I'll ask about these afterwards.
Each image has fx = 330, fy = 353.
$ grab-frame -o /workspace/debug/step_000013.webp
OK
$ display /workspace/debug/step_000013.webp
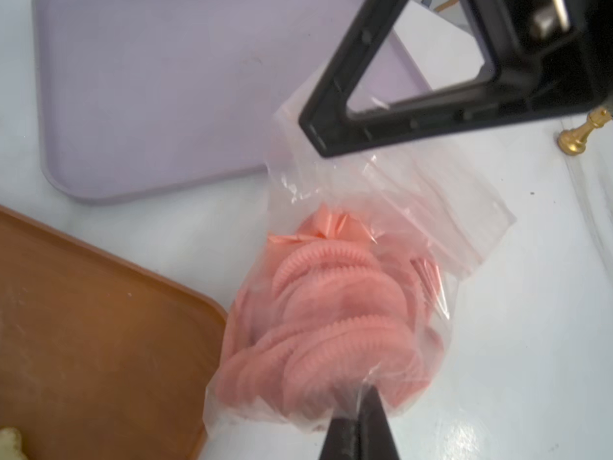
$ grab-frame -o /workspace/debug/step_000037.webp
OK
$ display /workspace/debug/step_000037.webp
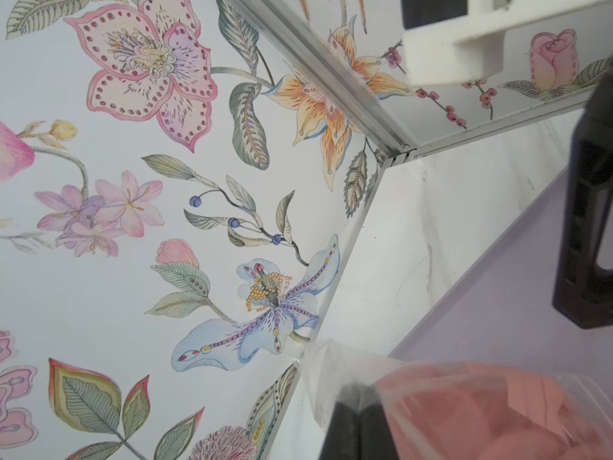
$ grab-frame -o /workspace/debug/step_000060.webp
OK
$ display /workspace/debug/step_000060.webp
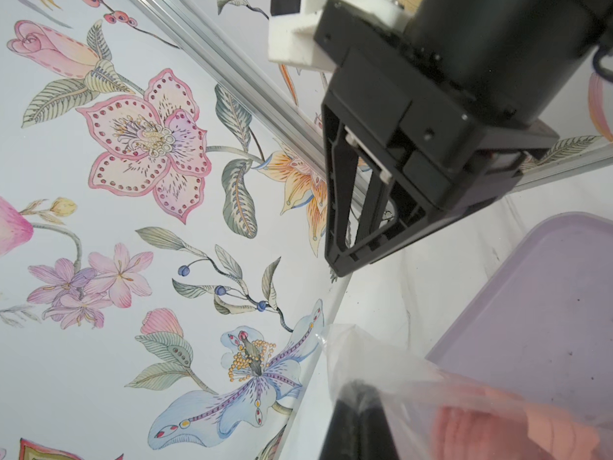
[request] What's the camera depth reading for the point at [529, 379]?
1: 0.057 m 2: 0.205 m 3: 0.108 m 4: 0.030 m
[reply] 2
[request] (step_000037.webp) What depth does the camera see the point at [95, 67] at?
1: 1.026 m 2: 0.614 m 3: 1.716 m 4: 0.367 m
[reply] 4
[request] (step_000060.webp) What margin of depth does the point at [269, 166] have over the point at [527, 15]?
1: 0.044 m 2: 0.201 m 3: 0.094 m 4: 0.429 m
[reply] 4
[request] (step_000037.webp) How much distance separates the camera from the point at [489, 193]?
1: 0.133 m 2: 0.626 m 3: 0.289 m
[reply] 3
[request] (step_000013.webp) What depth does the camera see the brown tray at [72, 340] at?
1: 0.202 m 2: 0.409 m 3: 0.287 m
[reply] 1
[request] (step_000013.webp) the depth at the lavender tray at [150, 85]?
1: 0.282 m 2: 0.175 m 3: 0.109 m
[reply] 1
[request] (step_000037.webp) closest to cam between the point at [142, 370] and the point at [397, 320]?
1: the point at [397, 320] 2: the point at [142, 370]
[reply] 1
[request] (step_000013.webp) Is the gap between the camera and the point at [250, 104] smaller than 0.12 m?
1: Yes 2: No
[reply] 2
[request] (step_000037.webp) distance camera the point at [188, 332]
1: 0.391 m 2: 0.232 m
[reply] 1
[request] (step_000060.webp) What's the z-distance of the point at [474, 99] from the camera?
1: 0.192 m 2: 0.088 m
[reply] 2
